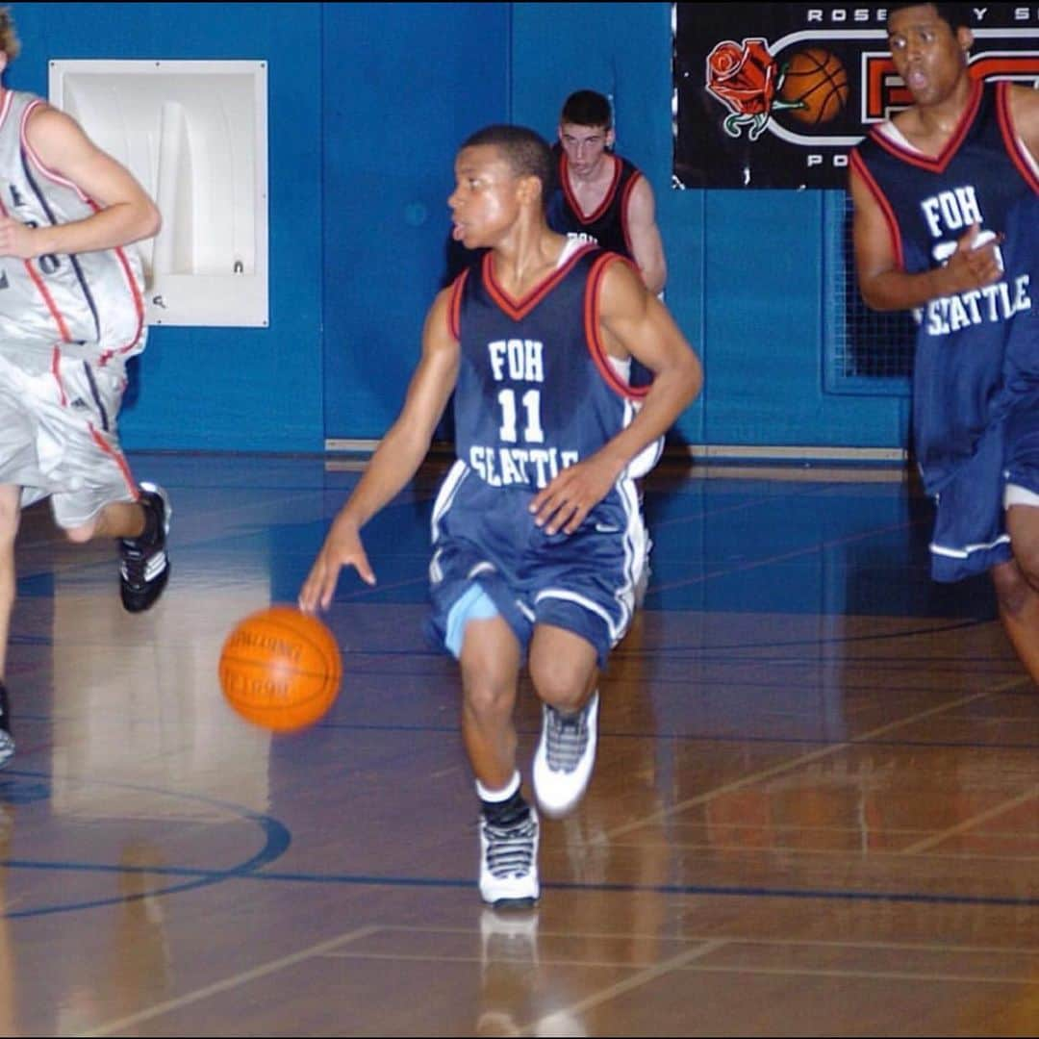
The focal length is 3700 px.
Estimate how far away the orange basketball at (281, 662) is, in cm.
780.4
